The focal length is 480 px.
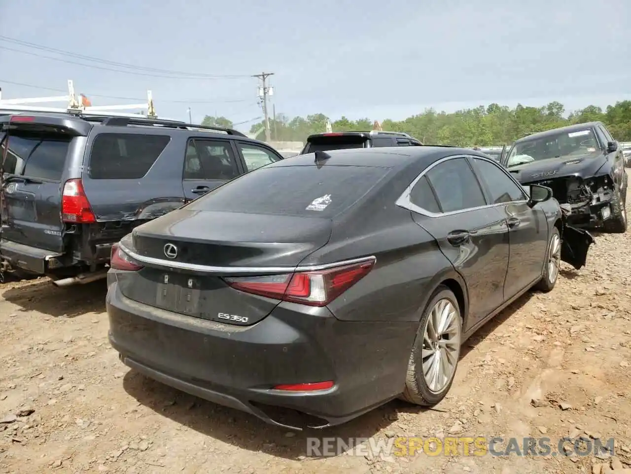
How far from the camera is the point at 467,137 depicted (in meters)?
67.9

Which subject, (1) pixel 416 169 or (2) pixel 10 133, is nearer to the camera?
(1) pixel 416 169

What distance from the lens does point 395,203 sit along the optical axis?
286cm

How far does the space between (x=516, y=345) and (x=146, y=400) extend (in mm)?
2897

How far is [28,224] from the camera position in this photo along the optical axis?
470 cm

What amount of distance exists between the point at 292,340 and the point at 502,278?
89.7 inches

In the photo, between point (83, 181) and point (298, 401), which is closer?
point (298, 401)

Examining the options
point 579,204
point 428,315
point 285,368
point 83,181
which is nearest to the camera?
point 285,368

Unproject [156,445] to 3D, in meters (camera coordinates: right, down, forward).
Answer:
(-0.88, 1.15, 2.65)

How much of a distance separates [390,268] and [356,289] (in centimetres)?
29

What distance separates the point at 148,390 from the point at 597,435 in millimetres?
2753

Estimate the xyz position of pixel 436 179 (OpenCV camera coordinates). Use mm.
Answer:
(832, -397, 3320)

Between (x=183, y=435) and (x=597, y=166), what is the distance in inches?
292

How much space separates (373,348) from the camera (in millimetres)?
2436

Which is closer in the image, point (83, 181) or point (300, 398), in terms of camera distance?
point (300, 398)

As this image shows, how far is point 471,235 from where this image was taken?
3342mm

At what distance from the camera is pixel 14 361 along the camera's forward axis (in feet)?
12.2

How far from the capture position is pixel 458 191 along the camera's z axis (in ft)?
11.6

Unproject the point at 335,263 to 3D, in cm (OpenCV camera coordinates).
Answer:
(10, 13, 231)

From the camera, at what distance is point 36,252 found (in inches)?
177

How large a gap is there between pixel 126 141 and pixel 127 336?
2.71 meters

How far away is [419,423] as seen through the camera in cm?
285

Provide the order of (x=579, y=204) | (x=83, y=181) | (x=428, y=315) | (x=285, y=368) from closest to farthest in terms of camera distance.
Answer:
(x=285, y=368), (x=428, y=315), (x=83, y=181), (x=579, y=204)
